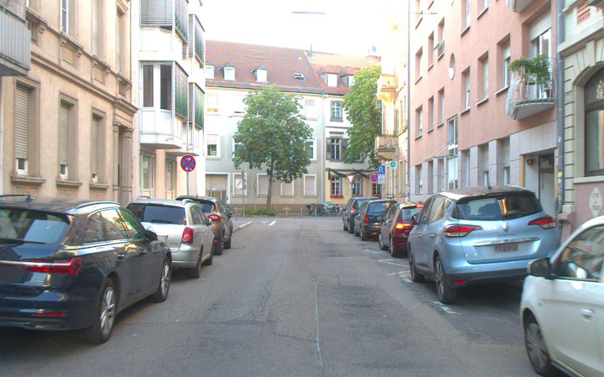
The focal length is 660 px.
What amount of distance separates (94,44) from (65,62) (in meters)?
2.54

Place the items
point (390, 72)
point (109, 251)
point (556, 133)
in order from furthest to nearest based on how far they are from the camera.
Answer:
point (390, 72) → point (556, 133) → point (109, 251)

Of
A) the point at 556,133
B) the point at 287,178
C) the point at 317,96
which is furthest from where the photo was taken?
the point at 317,96

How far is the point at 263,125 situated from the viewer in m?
59.0

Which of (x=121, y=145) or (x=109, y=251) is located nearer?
(x=109, y=251)

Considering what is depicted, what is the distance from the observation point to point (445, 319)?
8.30 m

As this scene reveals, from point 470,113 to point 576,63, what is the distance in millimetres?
8472

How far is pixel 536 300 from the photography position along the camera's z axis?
5.84 meters

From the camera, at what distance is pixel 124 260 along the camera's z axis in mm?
7513

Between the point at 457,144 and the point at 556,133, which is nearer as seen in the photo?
the point at 556,133

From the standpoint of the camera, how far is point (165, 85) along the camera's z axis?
89.3 ft

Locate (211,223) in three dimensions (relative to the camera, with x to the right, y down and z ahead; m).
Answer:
(-2.13, 0.79, 15.42)

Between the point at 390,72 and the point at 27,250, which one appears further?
the point at 390,72

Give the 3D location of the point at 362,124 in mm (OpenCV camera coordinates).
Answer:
(5706, -5739, 62190)

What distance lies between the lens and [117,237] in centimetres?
806

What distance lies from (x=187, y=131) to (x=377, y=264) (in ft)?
52.6

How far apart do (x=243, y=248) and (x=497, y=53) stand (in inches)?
382

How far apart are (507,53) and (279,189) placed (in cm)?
4818

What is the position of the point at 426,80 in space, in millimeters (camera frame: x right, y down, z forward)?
(5872, -4855, 30955)

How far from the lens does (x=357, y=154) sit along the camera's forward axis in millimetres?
64307

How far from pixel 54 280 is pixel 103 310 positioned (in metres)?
0.79

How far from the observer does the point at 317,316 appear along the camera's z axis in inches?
330

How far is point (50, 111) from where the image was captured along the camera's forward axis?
15605 millimetres
